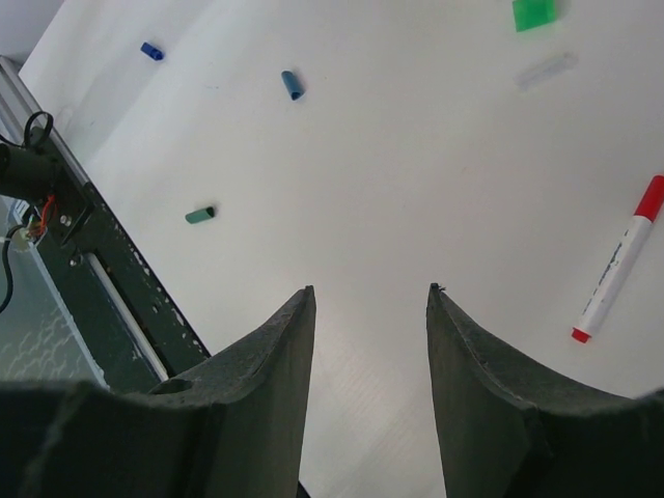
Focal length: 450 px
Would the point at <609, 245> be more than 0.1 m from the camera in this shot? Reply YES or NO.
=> YES
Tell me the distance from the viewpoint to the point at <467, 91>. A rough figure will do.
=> The camera is 0.36 m from the point at <467, 91>.
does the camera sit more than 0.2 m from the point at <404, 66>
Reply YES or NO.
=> YES
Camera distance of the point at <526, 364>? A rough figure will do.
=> Looks like 0.08 m.
